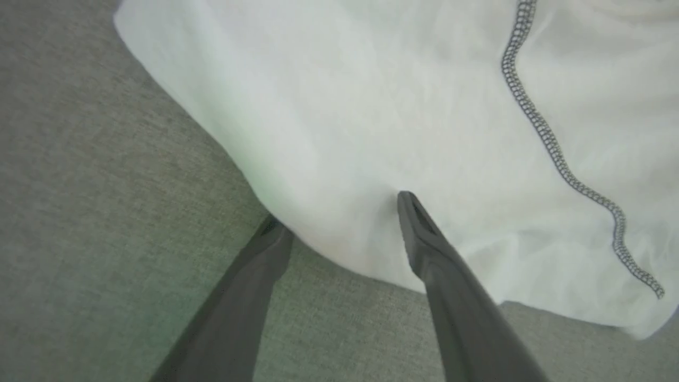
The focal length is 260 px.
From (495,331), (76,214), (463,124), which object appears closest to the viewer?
(495,331)

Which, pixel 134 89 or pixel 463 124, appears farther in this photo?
pixel 463 124

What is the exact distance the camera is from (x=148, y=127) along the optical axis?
0.094m

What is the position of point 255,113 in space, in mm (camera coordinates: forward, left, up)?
(102, 32, 26)

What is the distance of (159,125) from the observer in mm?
95

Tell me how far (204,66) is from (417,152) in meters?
0.096

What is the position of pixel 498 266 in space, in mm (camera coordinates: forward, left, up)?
(127, -80, -42)

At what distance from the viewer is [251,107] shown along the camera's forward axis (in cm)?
10.2

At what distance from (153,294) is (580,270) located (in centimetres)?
20.5

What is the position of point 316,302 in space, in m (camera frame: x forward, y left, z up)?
(0.109, 0.009, -0.051)

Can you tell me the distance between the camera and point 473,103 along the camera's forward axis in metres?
0.128

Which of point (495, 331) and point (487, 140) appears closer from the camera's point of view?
point (495, 331)

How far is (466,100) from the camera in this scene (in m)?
0.127

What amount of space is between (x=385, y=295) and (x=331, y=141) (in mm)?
73

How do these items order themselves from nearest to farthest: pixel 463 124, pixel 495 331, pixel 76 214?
pixel 495 331 < pixel 76 214 < pixel 463 124

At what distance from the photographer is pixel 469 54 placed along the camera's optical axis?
0.411ft

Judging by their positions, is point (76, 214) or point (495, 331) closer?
point (495, 331)

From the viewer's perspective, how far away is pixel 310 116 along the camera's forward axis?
11.1 cm

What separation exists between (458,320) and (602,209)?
142 mm

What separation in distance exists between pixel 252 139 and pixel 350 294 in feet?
0.252

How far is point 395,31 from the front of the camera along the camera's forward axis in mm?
117

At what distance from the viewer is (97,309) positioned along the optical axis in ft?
0.282

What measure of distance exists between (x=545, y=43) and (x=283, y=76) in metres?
0.134
